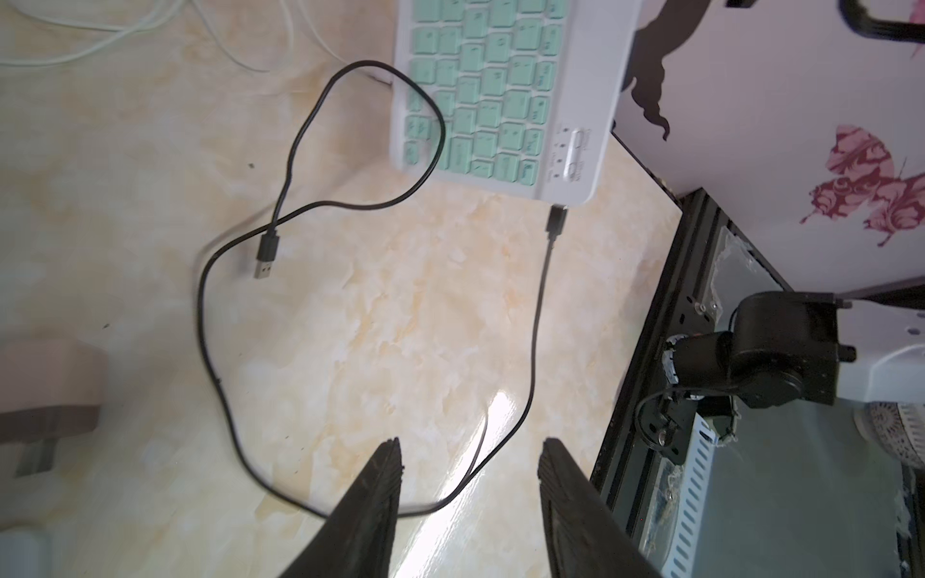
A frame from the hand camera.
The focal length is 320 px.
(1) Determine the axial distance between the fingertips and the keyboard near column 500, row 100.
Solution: 6.6 inches
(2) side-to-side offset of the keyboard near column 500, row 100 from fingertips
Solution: right: 0.9 inches
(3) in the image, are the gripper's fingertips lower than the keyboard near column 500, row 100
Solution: yes
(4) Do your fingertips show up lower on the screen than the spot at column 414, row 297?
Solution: yes
